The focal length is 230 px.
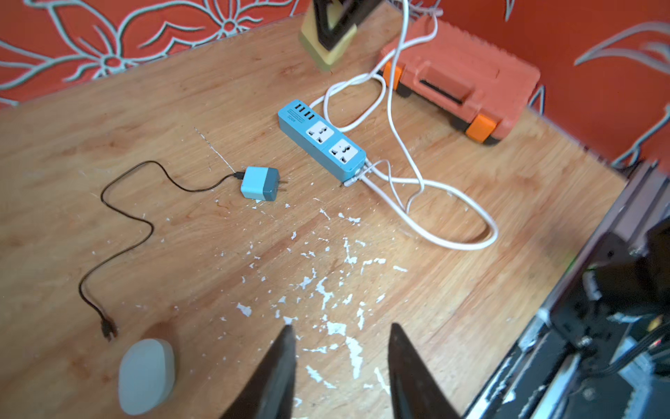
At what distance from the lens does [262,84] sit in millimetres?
456

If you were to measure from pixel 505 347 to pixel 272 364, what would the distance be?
330mm

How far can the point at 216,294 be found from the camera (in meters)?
0.285

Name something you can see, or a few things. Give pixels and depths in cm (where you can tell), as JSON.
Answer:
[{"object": "cord", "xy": [457, 247]}, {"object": "pod", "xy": [146, 373], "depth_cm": 22.8}, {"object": "toolcase", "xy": [461, 73], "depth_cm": 42.8}, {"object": "black cable", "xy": [151, 228]}, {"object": "light wood-grain table", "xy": [181, 108], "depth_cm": 41.1}, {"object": "charger", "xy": [259, 182], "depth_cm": 32.7}]

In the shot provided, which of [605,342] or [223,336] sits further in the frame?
[605,342]

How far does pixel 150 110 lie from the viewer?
15.86 inches

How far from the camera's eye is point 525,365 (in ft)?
0.926

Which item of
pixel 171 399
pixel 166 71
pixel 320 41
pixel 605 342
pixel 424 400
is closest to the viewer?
pixel 424 400

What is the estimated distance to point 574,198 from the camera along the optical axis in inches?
15.54

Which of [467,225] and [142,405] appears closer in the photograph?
[142,405]

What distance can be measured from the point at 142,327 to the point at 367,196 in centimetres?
31.7

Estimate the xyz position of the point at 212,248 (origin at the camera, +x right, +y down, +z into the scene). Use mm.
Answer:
(-166, 56, 309)

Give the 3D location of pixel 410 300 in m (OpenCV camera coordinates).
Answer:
(0.091, 0.117, 0.301)

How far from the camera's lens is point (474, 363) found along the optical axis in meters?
0.276

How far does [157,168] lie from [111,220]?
8.8 cm

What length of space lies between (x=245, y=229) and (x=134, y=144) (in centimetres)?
23.4

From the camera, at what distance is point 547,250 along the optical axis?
34.8 cm

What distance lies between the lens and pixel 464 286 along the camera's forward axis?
315 millimetres
